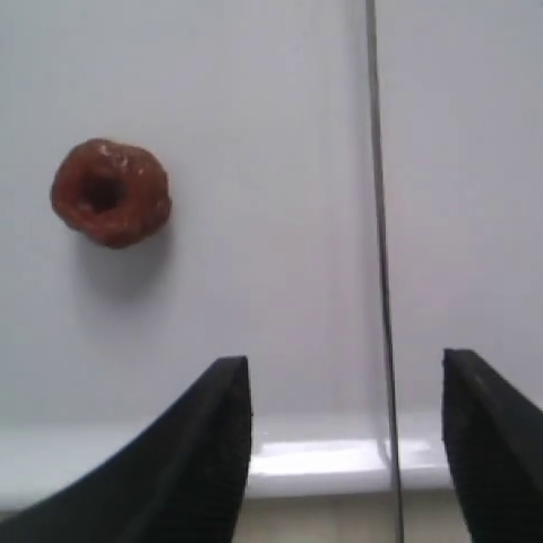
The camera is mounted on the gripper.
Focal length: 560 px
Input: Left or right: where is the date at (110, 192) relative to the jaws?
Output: The date at (110, 192) lies to the gripper's left.
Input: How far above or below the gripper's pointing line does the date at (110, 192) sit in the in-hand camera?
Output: In the tool frame, the up-or-down offset from the tool line to the date at (110, 192) is 3.9cm up.
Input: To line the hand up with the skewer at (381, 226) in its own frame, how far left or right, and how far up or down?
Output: The in-plane displacement from the gripper axis to the skewer at (381, 226) amounts to 1.0cm to the right and 2.4cm up.
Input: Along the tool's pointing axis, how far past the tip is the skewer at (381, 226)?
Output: In the gripper's forward direction, the gap from the tips to the skewer at (381, 226) measures 4.1cm.
